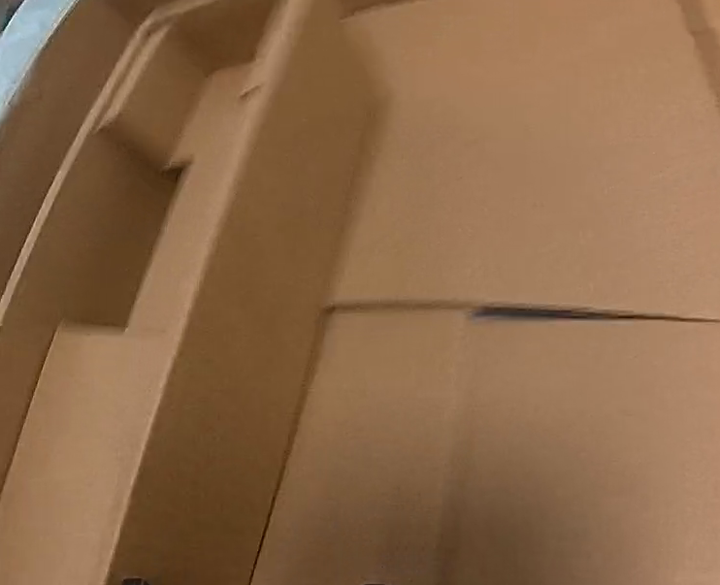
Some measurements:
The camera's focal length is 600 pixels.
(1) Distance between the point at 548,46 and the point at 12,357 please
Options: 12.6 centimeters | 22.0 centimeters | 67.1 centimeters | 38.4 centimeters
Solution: 22.0 centimeters
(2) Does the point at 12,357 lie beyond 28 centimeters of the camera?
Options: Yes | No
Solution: No
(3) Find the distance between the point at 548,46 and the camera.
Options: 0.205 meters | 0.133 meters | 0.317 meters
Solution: 0.205 meters
